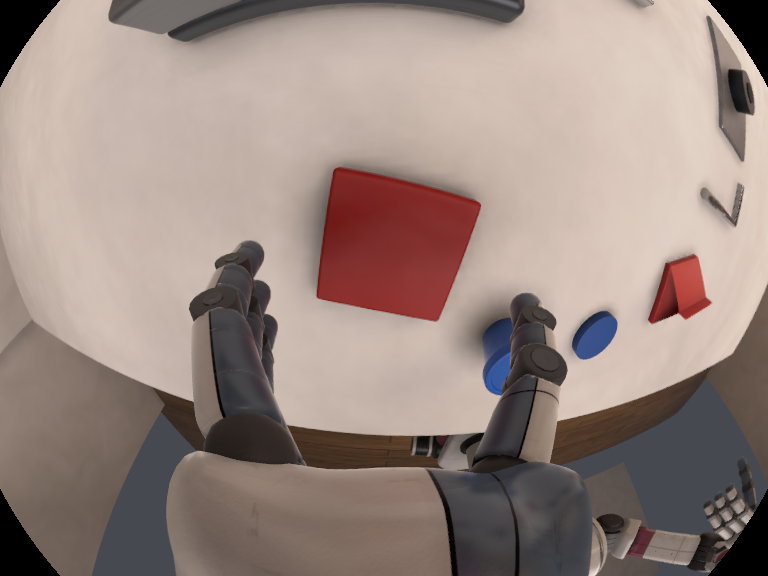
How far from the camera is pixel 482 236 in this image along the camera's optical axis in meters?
0.185

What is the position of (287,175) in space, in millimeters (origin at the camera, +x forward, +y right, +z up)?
(164, -68, 79)

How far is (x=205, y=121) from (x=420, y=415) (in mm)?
378

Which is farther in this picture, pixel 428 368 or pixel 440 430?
pixel 440 430

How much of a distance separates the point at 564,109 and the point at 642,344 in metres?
0.358

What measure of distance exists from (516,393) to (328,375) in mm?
225

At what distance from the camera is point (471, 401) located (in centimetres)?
28.7

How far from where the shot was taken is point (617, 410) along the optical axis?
5.982 ft

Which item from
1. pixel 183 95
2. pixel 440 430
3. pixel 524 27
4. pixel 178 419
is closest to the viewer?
pixel 524 27

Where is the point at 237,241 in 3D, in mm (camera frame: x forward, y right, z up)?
(189, -120, 38)

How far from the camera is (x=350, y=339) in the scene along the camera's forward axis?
237mm

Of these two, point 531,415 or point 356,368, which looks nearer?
point 531,415

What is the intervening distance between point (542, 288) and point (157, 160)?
0.364 metres

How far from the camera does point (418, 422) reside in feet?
1.017

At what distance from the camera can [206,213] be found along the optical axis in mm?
176

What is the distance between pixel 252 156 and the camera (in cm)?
15.6

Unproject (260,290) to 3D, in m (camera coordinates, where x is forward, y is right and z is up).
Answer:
(0.125, -0.064, -0.001)

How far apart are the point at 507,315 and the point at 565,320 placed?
7.5cm

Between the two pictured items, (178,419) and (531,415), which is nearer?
(531,415)

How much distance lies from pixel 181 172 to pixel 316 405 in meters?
0.292

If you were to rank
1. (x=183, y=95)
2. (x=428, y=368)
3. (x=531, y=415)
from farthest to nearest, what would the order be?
1. (x=428, y=368)
2. (x=183, y=95)
3. (x=531, y=415)

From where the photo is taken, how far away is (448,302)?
0.215 m

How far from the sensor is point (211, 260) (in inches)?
7.79
